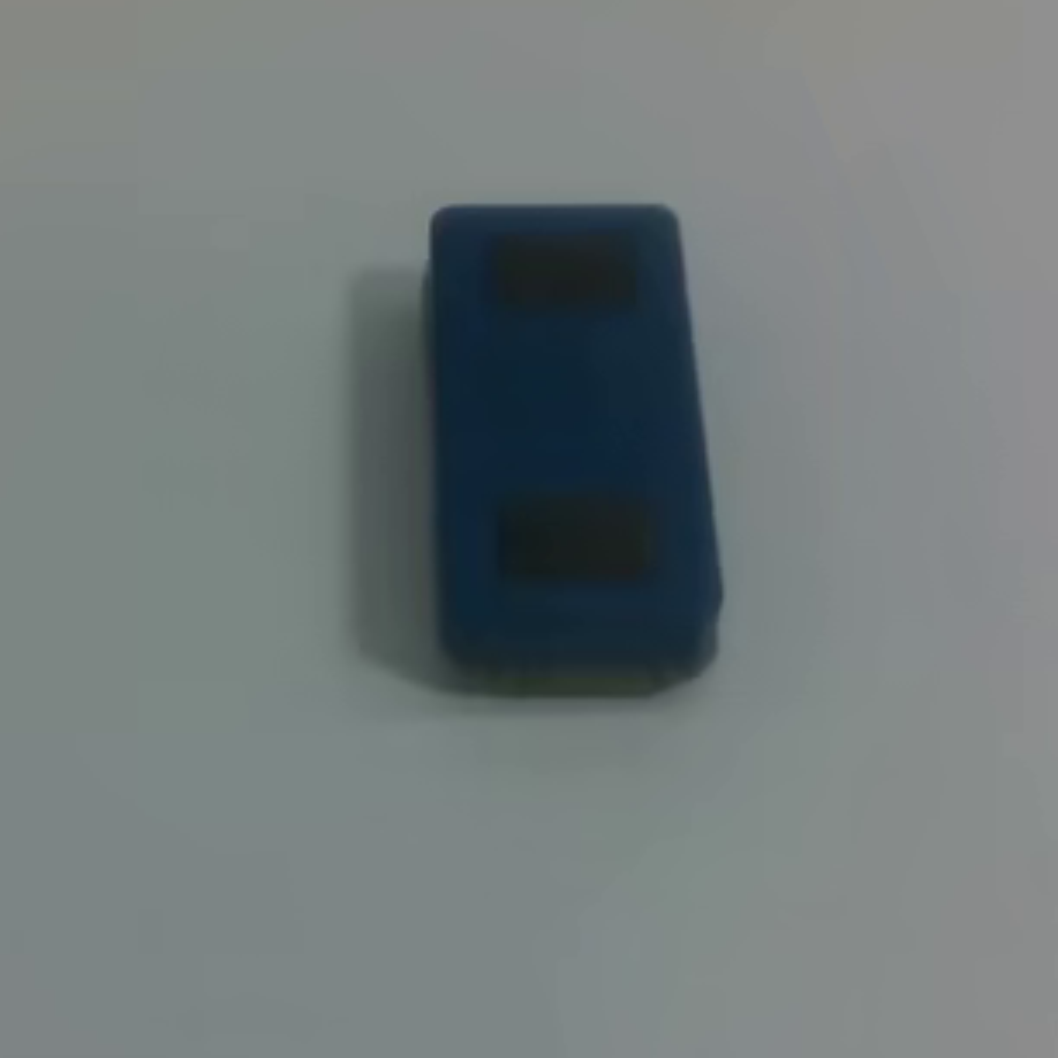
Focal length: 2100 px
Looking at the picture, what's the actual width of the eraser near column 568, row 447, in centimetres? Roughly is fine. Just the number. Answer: 5
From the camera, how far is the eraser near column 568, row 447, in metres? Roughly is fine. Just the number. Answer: 0.42
